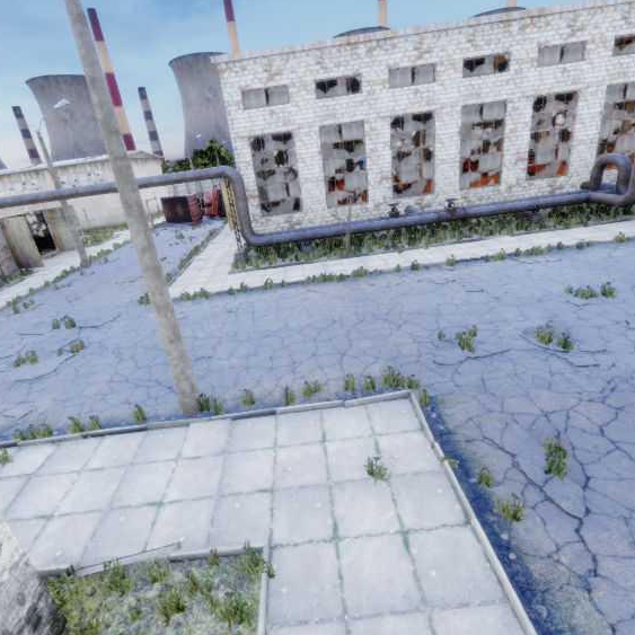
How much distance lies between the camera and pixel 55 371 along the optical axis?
11.3m

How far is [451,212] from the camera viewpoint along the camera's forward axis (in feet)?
68.2

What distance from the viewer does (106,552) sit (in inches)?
224

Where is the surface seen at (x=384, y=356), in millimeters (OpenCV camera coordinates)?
(1792, 1058, 10019)

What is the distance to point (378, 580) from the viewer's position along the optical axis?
198 inches

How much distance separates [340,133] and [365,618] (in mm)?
40903

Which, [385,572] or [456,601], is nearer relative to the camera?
[456,601]

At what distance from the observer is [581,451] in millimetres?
6600

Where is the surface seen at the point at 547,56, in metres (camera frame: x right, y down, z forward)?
(20.14, -22.94, 31.79)

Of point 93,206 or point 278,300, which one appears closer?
point 278,300

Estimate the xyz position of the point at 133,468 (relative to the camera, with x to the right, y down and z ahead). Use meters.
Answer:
(-3.71, 3.03, 7.22)

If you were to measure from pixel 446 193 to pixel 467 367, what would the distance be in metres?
18.9

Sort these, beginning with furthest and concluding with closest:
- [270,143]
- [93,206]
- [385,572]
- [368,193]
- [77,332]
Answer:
1. [93,206]
2. [270,143]
3. [368,193]
4. [77,332]
5. [385,572]

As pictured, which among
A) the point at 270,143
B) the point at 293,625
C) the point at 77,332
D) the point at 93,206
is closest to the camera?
the point at 293,625

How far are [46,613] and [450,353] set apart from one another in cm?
910

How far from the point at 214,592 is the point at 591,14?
31.9 meters

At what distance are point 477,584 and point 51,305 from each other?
20.7 meters

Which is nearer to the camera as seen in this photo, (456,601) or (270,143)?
(456,601)

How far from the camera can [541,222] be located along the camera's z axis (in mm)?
20041

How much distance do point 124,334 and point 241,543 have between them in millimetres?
10260

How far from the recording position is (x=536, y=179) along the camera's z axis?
980 inches

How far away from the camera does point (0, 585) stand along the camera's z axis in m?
3.92

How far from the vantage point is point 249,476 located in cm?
677
